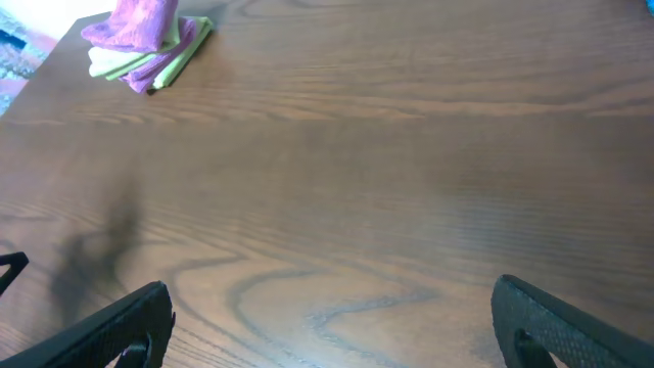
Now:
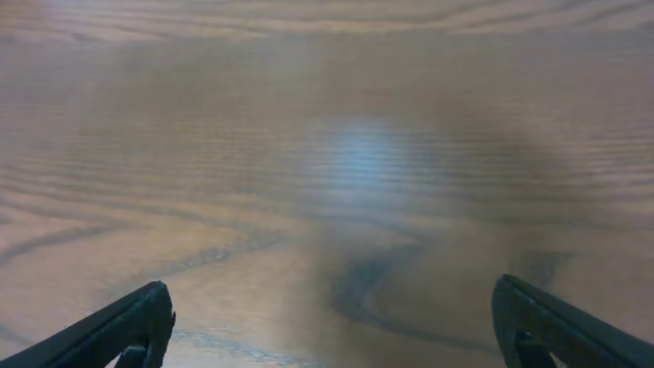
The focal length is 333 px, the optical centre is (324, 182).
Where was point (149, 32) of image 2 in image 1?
[321, 112]
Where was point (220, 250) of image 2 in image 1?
[390, 298]
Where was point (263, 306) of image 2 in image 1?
[424, 344]
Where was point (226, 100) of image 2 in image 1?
[385, 176]
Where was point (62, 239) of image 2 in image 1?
[282, 275]
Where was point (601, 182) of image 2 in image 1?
out of view
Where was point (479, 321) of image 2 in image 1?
out of view
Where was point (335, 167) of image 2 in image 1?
[477, 241]
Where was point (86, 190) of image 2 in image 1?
[292, 241]
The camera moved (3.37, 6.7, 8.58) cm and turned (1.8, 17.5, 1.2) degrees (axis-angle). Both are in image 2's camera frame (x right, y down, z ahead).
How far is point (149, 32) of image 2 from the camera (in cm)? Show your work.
Same point in image 1: (321, 112)
Lens distortion: small
Corrected for the turn = (321, 112) rotated by (-1.8, -17.5, -1.2) degrees = (215, 121)
Shift in y = 121 - 32 = 89 px
Pixels from centre = 121 - 182 = -61 px
Depth = (focal length * move down - pixels from centre * move ahead) / shift = (333 * 6.7 - (-61) * 8.58) / 89 = (2231.1 - (-523.38)) / 89 = 2754.48 / 89 = 30.9 cm
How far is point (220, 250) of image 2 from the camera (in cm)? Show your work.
Same point in image 1: (390, 298)
Lens distortion: small
Corrected for the turn = (390, 298) rotated by (-1.8, -17.5, -1.2) degrees = (290, 308)
Shift in x = 290 - 220 = 70 px
Pixels from centre = 290 - 324 = -34 px
Depth = (focal length * move right - pixels from centre * move ahead) / shift = (333 * 3.37 - (-34) * 8.58) / 70 = (1122.21 - (-291.72)) / 70 = 1413.93 / 70 = 20.2 cm
